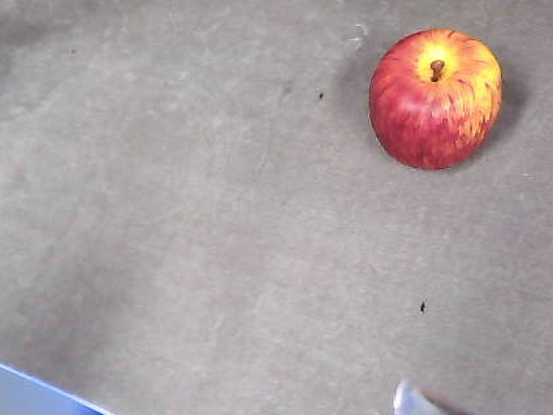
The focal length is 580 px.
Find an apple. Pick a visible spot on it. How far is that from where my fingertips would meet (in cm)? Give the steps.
Where the fingertips would meet: at (199, 397), depth ≈ 13.4 cm
Apple: at (437, 83), depth ≈ 31.3 cm
Ahead = object depth − fingertip depth = 31.3 − 13.4 = 17.9 cm
Right of the fingertips ≈ 12.6 cm
Down from the fingertips ≈ -13.2 cm
Straight-line distance = √(ahead² + right² + down²) = √(17.9² + 12.6² + (-13.2)²) = 25.6 cm
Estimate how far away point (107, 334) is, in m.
0.395
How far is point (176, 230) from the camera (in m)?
0.404
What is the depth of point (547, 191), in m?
0.341
